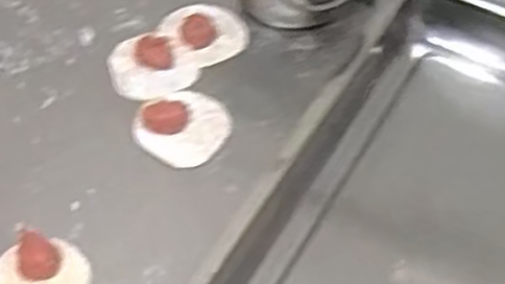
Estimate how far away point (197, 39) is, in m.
0.762
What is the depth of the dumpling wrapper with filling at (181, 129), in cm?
69.9
